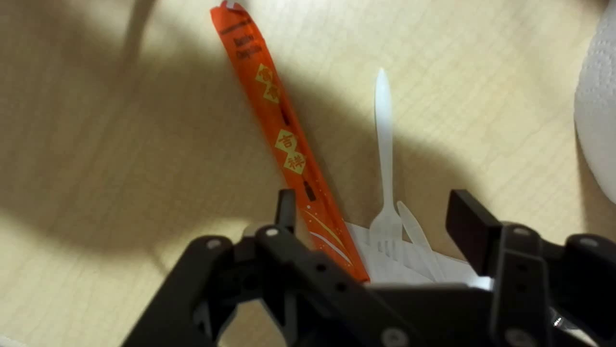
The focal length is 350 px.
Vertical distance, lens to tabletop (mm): 241
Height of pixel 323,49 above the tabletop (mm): 0
